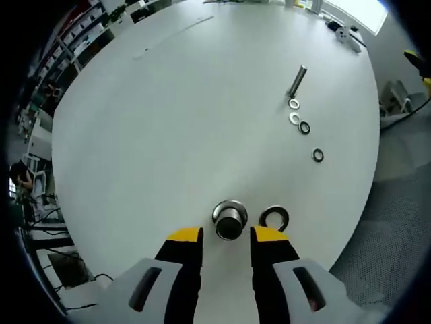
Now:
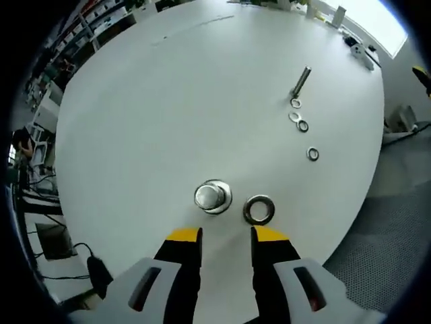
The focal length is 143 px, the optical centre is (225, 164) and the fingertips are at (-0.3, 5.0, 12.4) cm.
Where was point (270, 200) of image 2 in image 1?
[284, 210]
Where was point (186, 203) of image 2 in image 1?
[194, 214]
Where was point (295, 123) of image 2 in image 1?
[296, 125]
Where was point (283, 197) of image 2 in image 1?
[293, 202]
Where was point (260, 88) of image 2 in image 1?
[255, 92]
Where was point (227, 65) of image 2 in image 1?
[215, 70]
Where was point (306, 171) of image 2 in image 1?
[311, 173]
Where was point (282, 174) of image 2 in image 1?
[290, 181]
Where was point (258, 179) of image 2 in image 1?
[265, 187]
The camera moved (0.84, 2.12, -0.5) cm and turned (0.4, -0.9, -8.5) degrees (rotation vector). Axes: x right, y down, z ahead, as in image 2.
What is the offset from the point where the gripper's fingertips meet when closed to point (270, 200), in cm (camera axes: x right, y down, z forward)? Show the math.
Match in image 1: (284, 210)
Lens distortion: too large to triangulate
Depth by eye ≈ 15.3 cm
Right of the camera ≈ 5.1 cm
Down from the camera ≈ 4.1 cm
Offset = (right, down, depth) - fingertips = (5.1, 4.1, 15.3) - (-0.3, 5.0, 12.4) = (5.4, -0.9, 2.9) cm
Is that point where the fingertips would close? no
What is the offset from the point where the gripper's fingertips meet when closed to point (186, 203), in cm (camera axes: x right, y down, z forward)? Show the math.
Match in image 1: (194, 214)
Lens distortion: too large to triangulate
Depth by eye ≈ 15.6 cm
Right of the camera ≈ -4.4 cm
Down from the camera ≈ 4.4 cm
Offset = (right, down, depth) - fingertips = (-4.4, 4.4, 15.6) - (-0.3, 5.0, 12.4) = (-4.1, -0.6, 3.2) cm
Is that point where the fingertips would close? no
